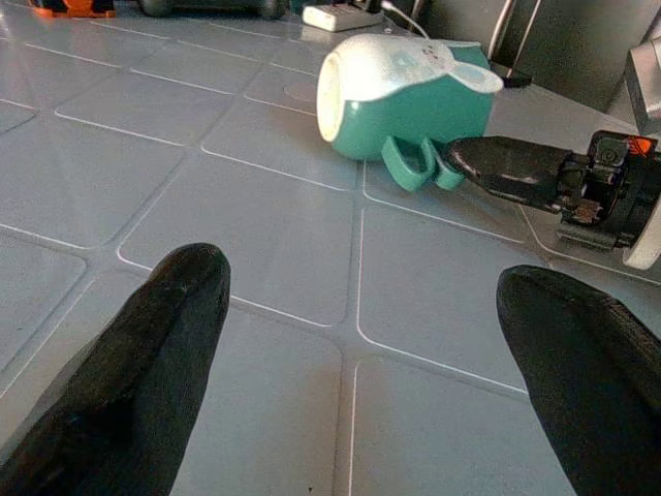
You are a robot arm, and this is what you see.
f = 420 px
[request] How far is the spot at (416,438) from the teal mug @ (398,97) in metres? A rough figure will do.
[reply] 0.18
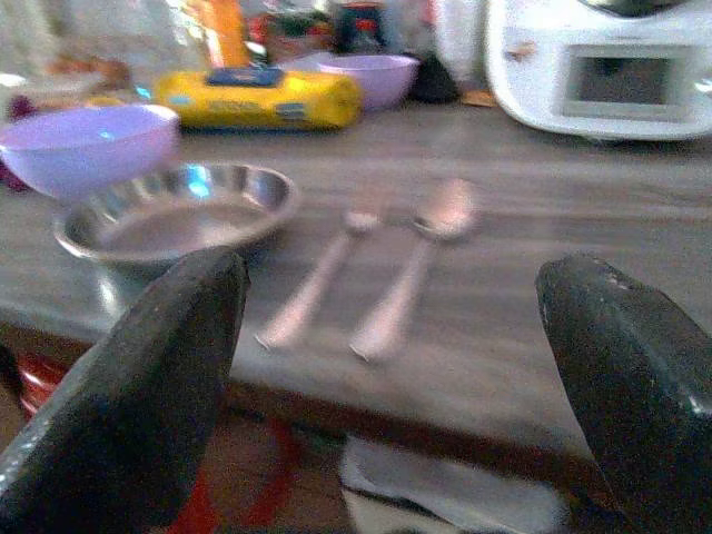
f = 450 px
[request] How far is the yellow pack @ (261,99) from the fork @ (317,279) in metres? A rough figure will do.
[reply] 0.31
